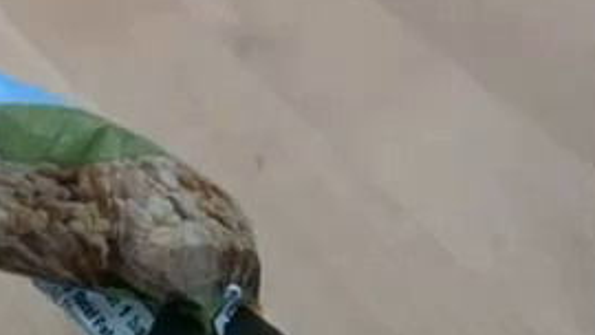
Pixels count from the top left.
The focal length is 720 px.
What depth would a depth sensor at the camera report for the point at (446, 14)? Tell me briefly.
Looking through the camera, the point at (446, 14) is about 24.3 cm away.

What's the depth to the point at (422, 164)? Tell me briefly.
The point at (422, 164) is at a depth of 21.8 cm.

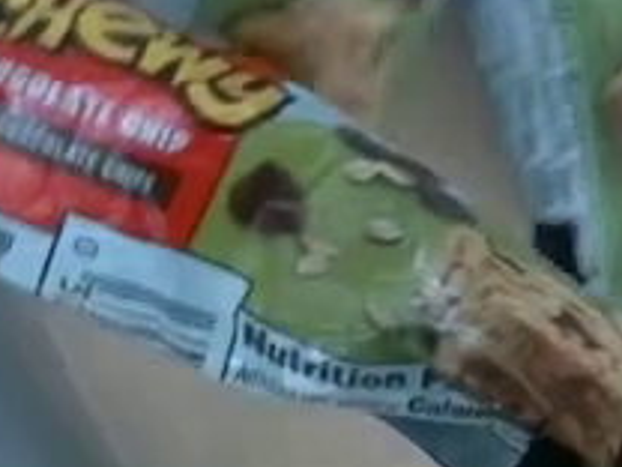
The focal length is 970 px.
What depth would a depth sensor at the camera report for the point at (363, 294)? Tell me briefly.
Looking through the camera, the point at (363, 294) is about 10.5 cm away.

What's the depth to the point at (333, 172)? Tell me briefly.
The point at (333, 172) is at a depth of 11.0 cm.

